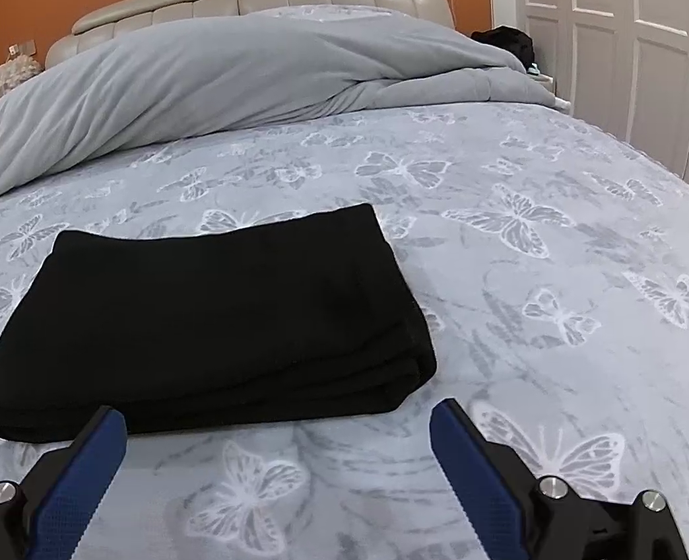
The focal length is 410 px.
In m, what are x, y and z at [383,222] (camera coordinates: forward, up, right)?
(0.442, 0.062, 0.043)

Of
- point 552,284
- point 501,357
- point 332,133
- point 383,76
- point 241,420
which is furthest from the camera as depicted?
point 383,76

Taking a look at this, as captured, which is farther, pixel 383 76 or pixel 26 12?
pixel 26 12

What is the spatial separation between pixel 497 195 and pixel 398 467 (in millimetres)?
390

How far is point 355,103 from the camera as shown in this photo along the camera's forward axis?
2.833 feet

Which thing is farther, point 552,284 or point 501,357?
point 552,284

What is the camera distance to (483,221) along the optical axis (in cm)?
44.0

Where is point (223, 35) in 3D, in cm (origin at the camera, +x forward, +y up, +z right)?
(70.8, 51.2, -22.9)

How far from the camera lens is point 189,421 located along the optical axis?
0.23m

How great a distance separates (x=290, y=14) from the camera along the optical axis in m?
1.23

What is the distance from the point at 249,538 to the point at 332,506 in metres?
0.05

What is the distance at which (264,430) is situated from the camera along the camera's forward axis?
0.23 m

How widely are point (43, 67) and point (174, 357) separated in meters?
2.17

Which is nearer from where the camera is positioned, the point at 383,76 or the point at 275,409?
the point at 275,409

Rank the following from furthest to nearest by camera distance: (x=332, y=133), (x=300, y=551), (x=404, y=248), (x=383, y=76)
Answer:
1. (x=383, y=76)
2. (x=332, y=133)
3. (x=404, y=248)
4. (x=300, y=551)

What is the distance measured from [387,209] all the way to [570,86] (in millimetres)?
1745

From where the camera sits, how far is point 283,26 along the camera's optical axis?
0.76 meters

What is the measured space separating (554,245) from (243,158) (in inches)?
19.72

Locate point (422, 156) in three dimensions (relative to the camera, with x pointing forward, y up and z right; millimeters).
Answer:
(619, 194, 128)

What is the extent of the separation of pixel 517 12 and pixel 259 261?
7.502 ft

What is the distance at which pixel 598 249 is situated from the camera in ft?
1.27

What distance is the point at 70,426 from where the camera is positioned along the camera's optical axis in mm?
207

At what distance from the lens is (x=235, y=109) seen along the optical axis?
0.78 metres
